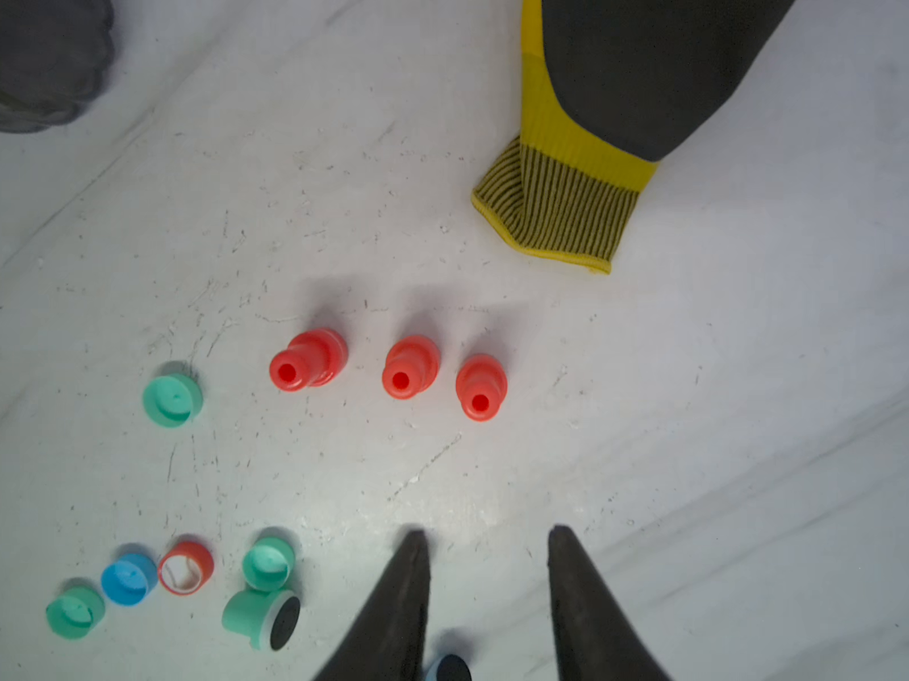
What move in the gripper's own frame would carry the fingertips to the green stamp at 261,619?
Answer:
0.120 meters left, then 0.129 meters down, then 0.053 meters forward.
